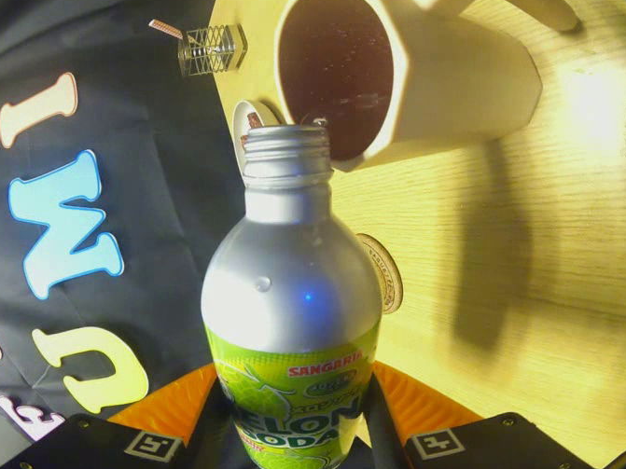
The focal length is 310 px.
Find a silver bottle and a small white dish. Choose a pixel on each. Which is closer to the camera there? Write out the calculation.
Silver bottle: at (288, 269), depth ≈ 8.6 cm
Small white dish: at (248, 120), depth ≈ 44.6 cm
Depths: 8.6 < 44.6
Closer to the camera: silver bottle
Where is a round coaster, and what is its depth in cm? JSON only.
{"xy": [386, 271], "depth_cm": 32.1}
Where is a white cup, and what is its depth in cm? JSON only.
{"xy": [447, 83], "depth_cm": 8.8}
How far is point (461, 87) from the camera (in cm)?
9.2
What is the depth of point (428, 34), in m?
0.07
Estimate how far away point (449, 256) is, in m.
0.23
